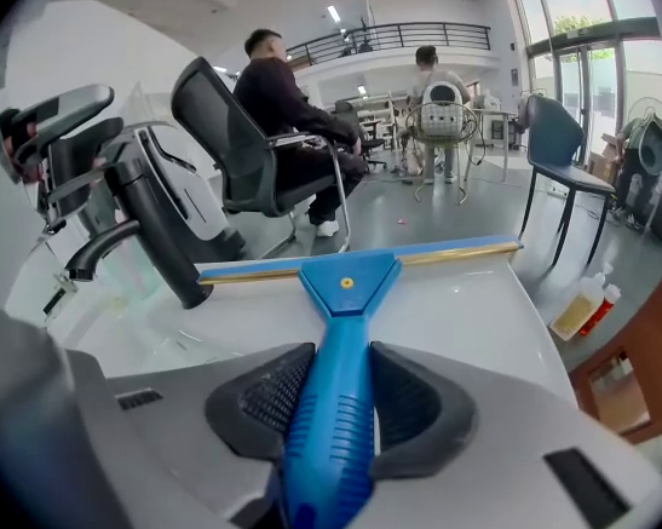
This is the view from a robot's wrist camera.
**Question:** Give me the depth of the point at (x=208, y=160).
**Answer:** Its depth is about 189.1 cm.

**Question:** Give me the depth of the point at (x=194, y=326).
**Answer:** Its depth is about 16.2 cm.

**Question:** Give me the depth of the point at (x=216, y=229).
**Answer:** Its depth is about 114.6 cm.

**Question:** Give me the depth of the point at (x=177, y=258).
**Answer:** Its depth is about 19.5 cm.

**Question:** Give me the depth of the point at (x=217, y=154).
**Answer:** Its depth is about 72.6 cm.

